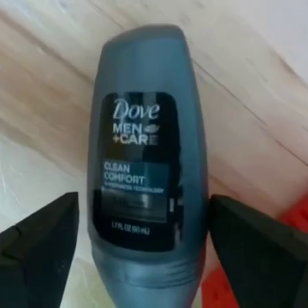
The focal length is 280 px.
How far is the dark grey Dove roll-on at column 140, row 146 from me, looking through this camera?
89 millimeters

Could you tell me the side and height adjustment to line the gripper up with the dark grey Dove roll-on at column 140, row 146?
3 millimeters left, then 27 millimeters up

